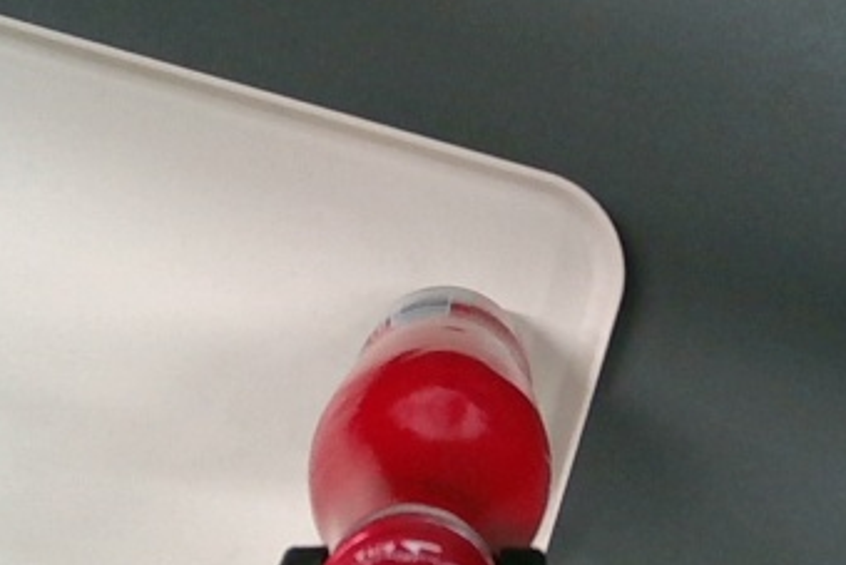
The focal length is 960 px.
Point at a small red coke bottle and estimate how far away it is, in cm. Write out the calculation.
Position in the image: (431, 446)
Edge pixels: (313, 514), (540, 518)
Span in the image = √((540 - 313)² + (518 - 514)²) = 227 px
Actual span ≈ 4.4 cm
Depth = focal length × actual span / span in the image = 960 × 4.4 / 227 = 18.6 cm
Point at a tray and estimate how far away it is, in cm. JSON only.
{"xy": [16, 297], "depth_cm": 34.1}
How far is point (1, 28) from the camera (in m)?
0.344
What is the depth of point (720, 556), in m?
0.329
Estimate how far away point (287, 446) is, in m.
0.335
